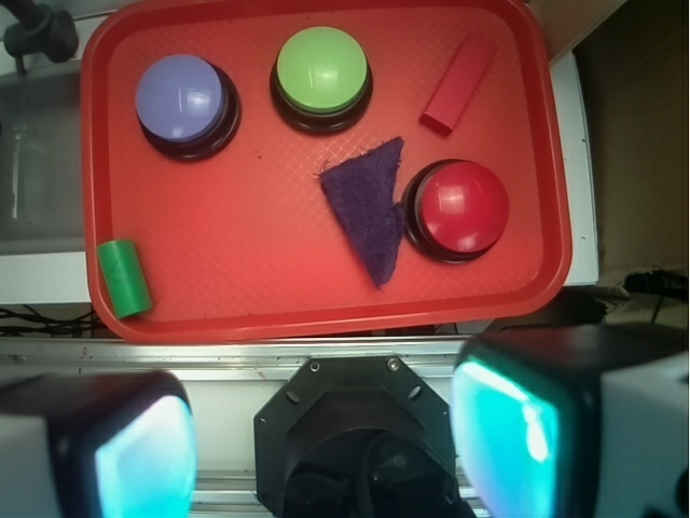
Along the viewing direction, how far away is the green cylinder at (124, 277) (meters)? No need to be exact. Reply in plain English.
About 0.28 m.
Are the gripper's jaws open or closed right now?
Open, spread wide apart.
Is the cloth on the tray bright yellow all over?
No, it's dark purple.
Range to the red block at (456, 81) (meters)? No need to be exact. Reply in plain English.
I'd estimate 0.31 m.
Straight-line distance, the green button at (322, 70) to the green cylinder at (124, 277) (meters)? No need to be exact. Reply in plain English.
They're about 0.23 m apart.
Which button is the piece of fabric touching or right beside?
The fabric is right next to the red button.
